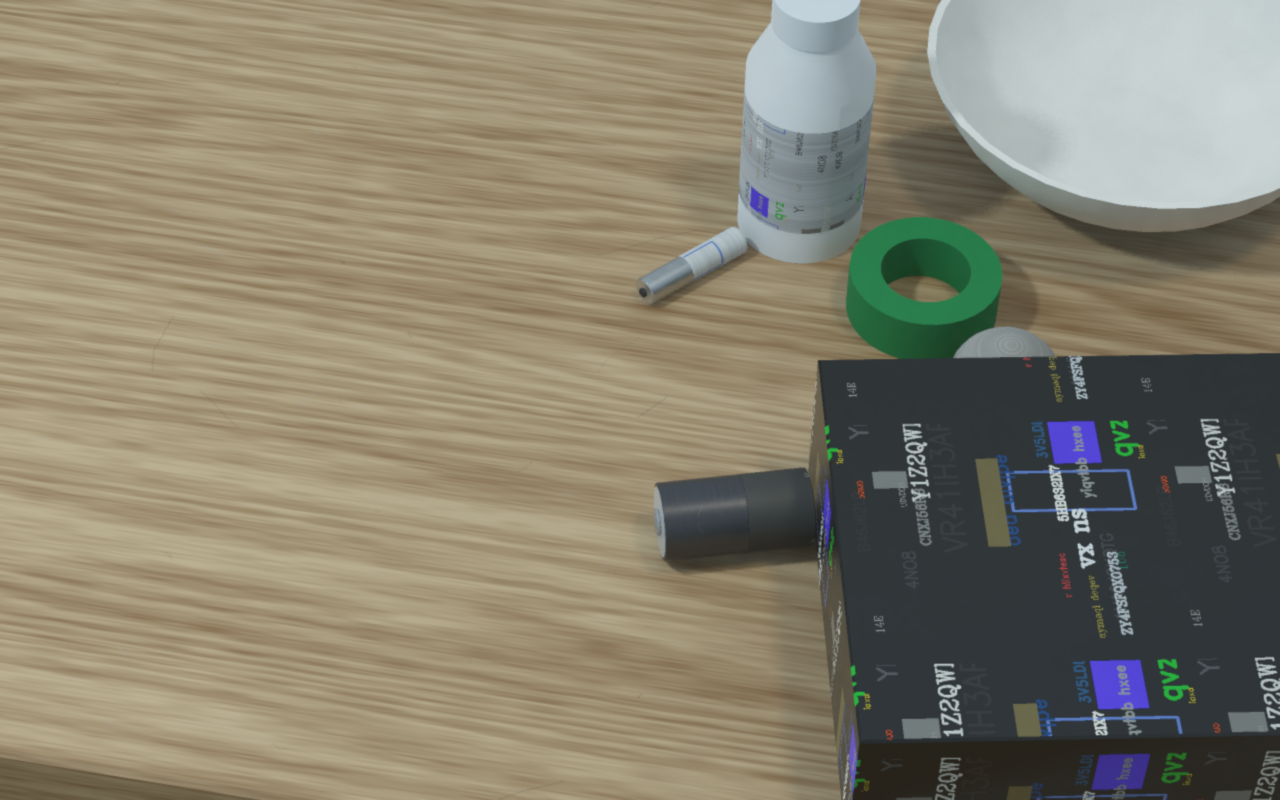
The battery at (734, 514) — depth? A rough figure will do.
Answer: 0.93 m
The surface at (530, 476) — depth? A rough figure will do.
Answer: 0.97 m
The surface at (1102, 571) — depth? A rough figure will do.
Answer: 0.87 m
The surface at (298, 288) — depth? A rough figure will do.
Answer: 1.03 m
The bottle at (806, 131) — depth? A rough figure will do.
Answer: 0.99 m
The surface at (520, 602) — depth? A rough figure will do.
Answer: 0.93 m
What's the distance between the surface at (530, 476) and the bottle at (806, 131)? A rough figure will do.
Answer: 0.15 m
